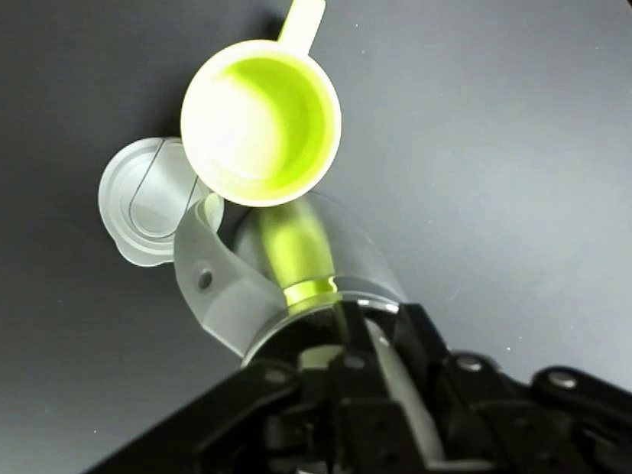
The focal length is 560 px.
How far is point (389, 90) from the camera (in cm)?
38.6
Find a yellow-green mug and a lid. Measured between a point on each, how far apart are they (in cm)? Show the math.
Yellow-green mug: pixel (262, 112), depth: about 37.4 cm
Lid: pixel (150, 189), depth: about 38.7 cm
Gap in the image plane: about 9.3 cm
Depth gap = 38.7 - 37.4 = 1.3 cm
Total distance = sqrt(gap in the image plane^2 + depth gap^2) = sqrt(9.3^2 + 1.3^2) = 9.4 cm
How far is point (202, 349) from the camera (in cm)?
43.6
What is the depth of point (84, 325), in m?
0.425
